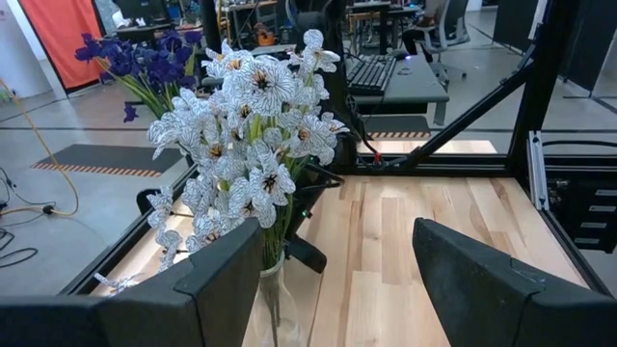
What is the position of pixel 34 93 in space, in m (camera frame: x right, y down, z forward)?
(-4.052, -1.208, 4.528)

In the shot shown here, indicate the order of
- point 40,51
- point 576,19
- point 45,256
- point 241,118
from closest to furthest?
point 241,118, point 576,19, point 45,256, point 40,51

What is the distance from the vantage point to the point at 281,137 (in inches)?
8.46

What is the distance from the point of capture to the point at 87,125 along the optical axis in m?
3.61

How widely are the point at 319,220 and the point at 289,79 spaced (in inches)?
17.08

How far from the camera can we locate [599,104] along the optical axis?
2.93 metres

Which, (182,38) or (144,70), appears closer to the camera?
(144,70)

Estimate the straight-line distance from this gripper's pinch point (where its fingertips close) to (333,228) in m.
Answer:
0.46

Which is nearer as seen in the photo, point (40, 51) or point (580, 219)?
point (580, 219)

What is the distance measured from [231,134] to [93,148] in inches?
137.62

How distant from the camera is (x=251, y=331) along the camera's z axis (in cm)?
40.4

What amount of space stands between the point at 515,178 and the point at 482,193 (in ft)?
0.31

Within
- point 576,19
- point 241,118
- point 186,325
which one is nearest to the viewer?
point 186,325

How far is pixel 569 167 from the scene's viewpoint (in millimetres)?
635

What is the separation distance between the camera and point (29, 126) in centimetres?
373.9

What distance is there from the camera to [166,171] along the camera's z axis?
99.60 inches

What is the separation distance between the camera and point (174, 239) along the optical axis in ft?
0.72

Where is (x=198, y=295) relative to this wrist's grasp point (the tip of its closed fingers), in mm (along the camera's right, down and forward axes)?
(-32, 4, -50)

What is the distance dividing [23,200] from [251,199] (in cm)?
302.4

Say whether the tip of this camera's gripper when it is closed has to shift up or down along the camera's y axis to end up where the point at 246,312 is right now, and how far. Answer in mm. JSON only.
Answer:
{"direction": "down", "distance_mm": 20}

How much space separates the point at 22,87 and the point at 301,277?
230.30 inches

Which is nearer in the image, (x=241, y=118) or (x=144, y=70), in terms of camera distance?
(x=241, y=118)

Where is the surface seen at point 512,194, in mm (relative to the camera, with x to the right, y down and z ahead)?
(393, 35, 605)

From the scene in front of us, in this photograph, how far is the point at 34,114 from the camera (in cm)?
412.4

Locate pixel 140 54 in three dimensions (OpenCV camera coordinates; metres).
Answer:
(-0.268, -0.192, 0.486)

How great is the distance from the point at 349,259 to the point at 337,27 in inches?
14.67

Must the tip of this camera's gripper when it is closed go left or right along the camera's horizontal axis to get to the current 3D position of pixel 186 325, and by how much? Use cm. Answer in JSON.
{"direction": "left", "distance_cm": 3.2}
